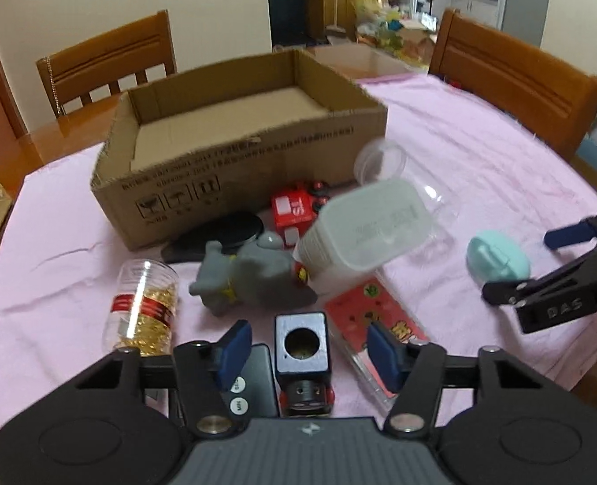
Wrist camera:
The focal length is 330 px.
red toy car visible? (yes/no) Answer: Yes.
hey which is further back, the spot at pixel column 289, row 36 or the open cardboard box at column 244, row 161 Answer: The spot at pixel column 289, row 36.
